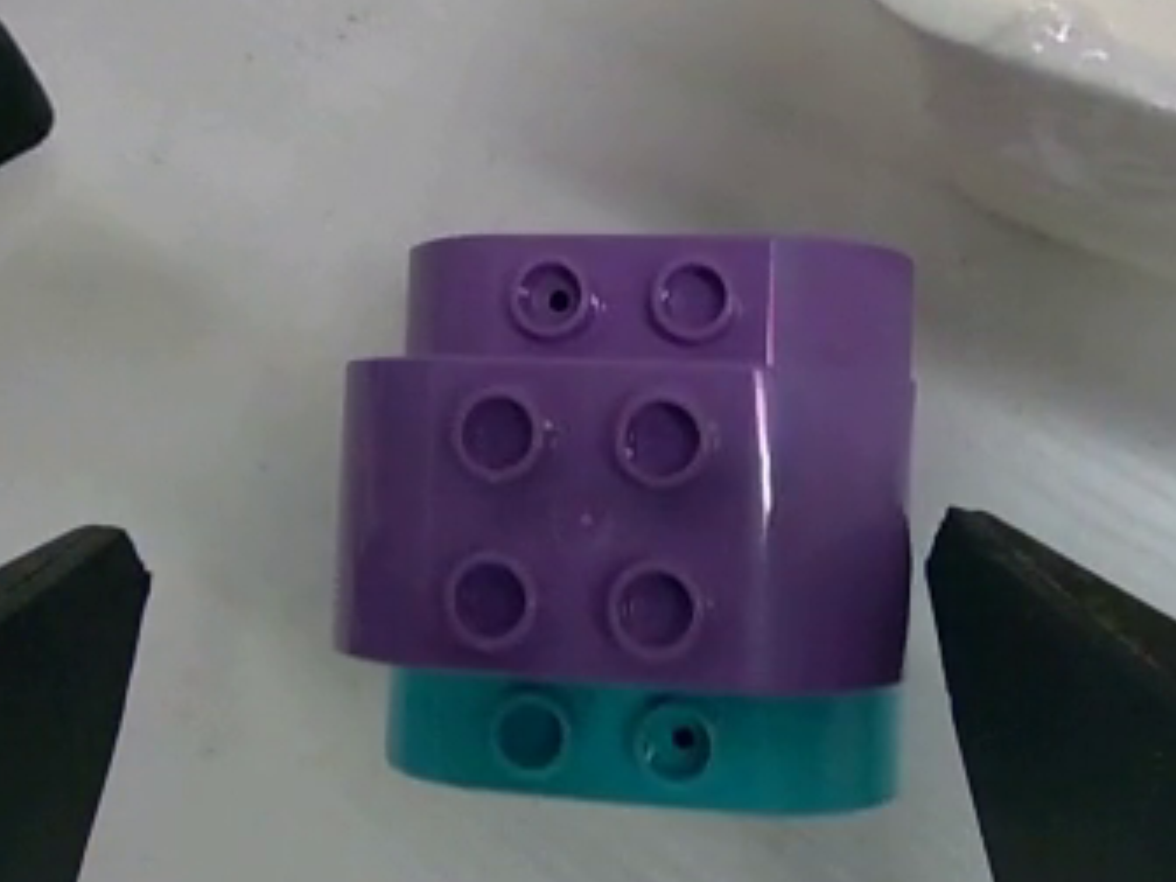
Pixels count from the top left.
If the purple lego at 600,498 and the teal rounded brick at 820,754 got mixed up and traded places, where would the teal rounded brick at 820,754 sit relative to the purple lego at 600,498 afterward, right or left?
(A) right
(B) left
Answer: B
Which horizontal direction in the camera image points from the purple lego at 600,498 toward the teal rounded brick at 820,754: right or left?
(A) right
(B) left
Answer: A
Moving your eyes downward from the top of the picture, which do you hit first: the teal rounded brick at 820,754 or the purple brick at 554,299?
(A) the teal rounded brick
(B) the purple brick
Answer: B
